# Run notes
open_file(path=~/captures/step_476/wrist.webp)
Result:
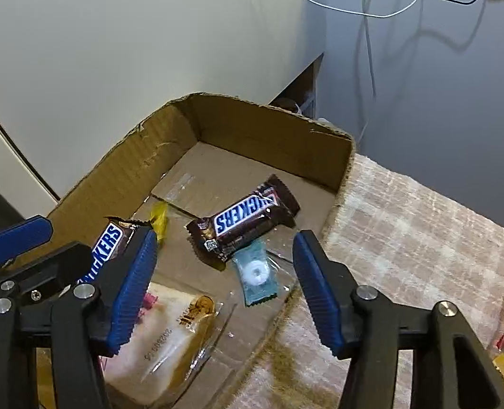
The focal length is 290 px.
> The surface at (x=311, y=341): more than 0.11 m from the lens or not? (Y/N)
Y
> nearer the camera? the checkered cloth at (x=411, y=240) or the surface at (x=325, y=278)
the surface at (x=325, y=278)
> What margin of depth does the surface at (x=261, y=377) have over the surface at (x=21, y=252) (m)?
approx. 0.035 m
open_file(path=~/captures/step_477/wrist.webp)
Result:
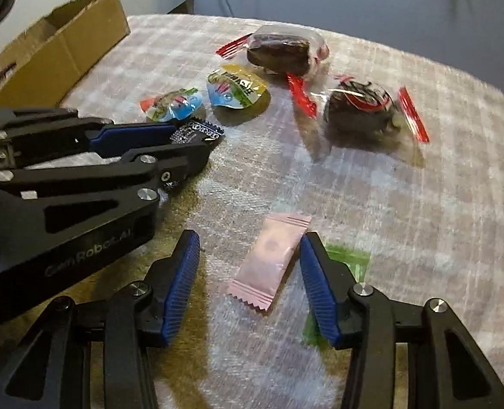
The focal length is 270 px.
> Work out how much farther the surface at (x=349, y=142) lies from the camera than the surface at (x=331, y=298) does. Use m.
approx. 0.075 m
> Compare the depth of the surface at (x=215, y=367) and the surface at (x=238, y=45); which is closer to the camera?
the surface at (x=215, y=367)
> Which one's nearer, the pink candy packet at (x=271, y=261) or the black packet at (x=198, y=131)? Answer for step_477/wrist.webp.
the pink candy packet
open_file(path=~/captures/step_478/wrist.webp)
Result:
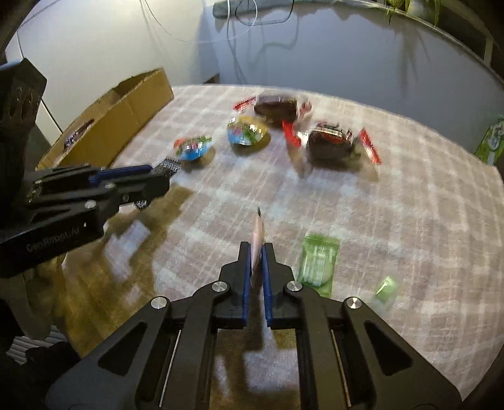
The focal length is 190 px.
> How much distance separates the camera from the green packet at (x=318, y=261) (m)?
approx. 0.115 m
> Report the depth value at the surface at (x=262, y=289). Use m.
approx. 0.112 m
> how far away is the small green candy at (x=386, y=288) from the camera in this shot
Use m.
approx. 0.093 m
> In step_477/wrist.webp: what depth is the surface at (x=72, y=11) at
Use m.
approx. 0.235 m
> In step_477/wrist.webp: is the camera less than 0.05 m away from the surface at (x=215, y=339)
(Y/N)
N
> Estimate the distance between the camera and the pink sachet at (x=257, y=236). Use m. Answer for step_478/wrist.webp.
approx. 0.126 m
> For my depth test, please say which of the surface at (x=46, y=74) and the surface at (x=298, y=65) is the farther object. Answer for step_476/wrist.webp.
the surface at (x=298, y=65)
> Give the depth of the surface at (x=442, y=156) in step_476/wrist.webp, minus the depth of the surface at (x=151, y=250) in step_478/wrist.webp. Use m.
0.477 m
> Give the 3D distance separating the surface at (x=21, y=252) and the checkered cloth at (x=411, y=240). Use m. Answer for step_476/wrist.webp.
approx. 0.276 m
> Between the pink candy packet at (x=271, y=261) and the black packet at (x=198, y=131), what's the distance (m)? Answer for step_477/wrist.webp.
approx. 0.090 m
